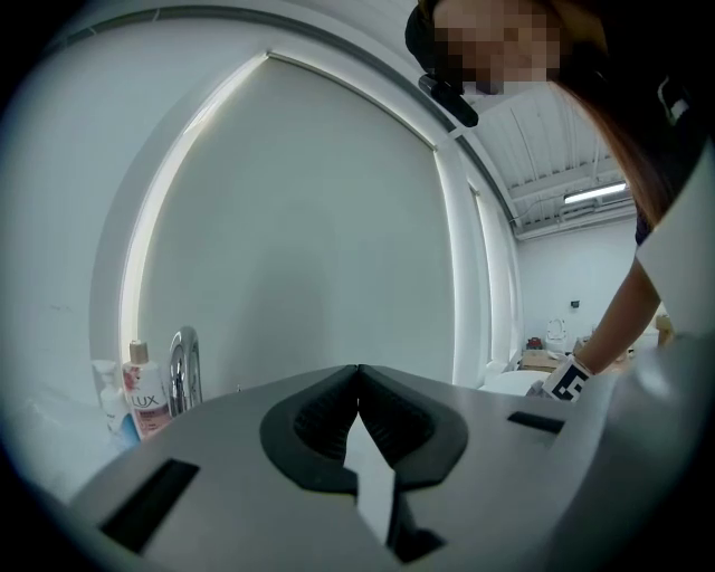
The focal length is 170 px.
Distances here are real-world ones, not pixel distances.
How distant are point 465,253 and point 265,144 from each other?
4.575ft

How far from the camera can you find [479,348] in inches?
39.68

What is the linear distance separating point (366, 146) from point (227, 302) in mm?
1061

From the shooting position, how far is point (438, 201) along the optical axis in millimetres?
1225

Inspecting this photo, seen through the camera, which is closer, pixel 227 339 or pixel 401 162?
pixel 227 339

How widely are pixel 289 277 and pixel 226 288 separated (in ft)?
0.68

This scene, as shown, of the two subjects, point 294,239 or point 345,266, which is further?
point 345,266

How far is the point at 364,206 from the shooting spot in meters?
0.78

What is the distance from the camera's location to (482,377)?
40.52 inches

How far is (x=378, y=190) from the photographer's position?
2.756ft

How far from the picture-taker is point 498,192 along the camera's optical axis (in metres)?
2.16

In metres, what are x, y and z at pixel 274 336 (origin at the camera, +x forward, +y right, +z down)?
(0.498, -0.272, 0.169)

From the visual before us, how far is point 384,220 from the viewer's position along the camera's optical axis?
0.84 meters

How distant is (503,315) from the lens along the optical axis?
172.9 cm

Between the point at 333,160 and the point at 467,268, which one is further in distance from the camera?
the point at 467,268

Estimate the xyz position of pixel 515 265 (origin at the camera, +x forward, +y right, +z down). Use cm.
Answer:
(236.9, 281.1, -34.8)

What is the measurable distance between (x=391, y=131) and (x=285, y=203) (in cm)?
111.9

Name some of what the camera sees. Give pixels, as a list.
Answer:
- pink soap bottle (141, 397)
